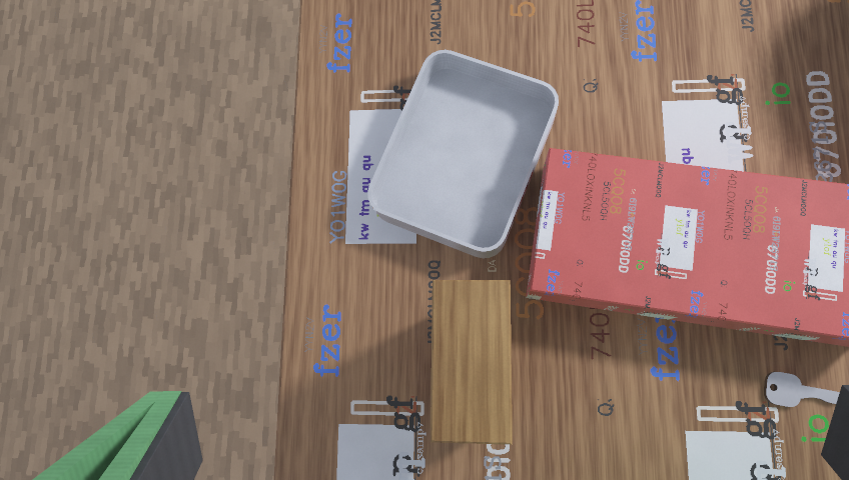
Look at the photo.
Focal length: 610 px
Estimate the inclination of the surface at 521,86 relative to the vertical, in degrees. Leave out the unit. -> 0
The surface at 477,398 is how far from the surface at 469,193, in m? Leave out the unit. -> 0.169
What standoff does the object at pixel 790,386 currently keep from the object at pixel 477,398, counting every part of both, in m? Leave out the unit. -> 0.148
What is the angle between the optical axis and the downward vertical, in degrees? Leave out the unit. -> 13
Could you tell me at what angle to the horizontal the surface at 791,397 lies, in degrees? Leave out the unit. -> 0
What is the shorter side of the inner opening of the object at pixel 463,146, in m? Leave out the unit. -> 0.084
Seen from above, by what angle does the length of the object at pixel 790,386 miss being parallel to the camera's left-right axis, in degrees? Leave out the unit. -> 11
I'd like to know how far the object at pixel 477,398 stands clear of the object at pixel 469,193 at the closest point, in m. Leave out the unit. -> 0.030
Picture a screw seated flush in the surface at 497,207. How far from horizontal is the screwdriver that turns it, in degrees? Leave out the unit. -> 90
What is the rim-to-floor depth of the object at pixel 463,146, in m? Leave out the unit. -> 0.021
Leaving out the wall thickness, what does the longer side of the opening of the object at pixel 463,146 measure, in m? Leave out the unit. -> 0.109
